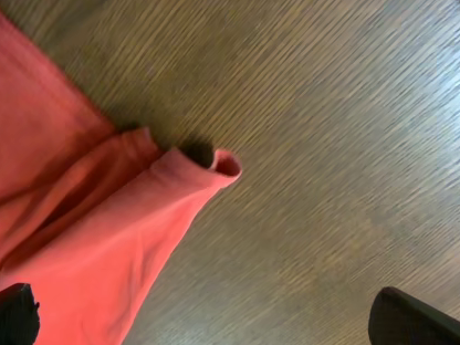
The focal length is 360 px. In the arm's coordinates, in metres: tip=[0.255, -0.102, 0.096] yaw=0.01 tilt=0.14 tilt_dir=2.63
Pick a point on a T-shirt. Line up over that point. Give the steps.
T-shirt: at (9, 195)
Going straight down, the gripper lands at: (224, 189)
Offset right in the image ≈ -0.133 m
Offset up in the image ≈ -0.023 m
Image right, in the arm's axes = (cos(yaw), sin(yaw)) = (cos(0.01), sin(0.01)) = (1.000, 0.010)
Image up, in the arm's axes = (-sin(yaw), cos(yaw)) = (-0.010, 1.000)
Move = offset right × image right + offset up × image up = -0.133 × (1.000, 0.010) + (-0.023) × (-0.010, 1.000) = (-0.133, -0.024) m
Target = tip + move = (0.255, -0.102) + (-0.133, -0.024) = (0.122, -0.126) m
Length of the move = √((-0.133)² + (-0.024)²) = 0.135 m
Lined up already (within 0.02 m)? 0.135 ≥ 0.02, so no
